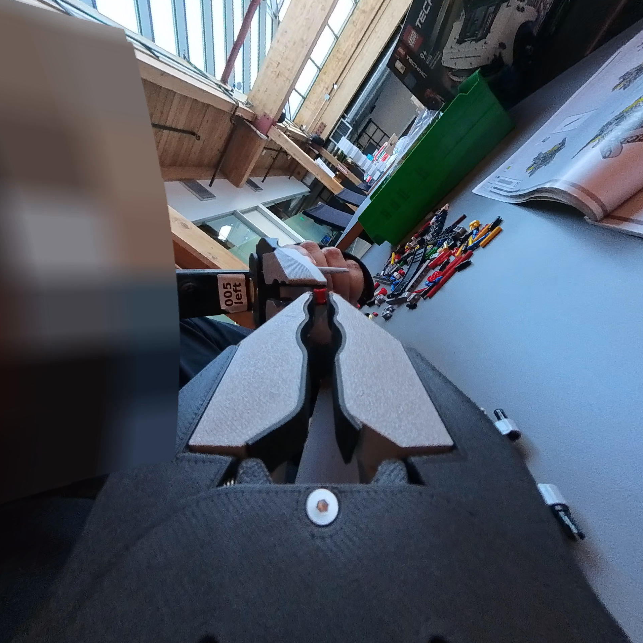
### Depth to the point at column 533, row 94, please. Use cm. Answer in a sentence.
That's 46.0 cm.

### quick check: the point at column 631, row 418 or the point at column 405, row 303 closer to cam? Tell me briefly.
The point at column 631, row 418.

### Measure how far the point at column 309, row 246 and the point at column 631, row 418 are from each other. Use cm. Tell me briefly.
Somewhere around 22.1 cm.

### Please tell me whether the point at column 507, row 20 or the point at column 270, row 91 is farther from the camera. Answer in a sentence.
My answer is the point at column 270, row 91.

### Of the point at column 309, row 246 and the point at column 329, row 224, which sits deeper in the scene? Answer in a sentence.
The point at column 329, row 224 is the more distant one.

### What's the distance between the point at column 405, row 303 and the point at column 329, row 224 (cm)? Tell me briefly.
112.1 cm or so.

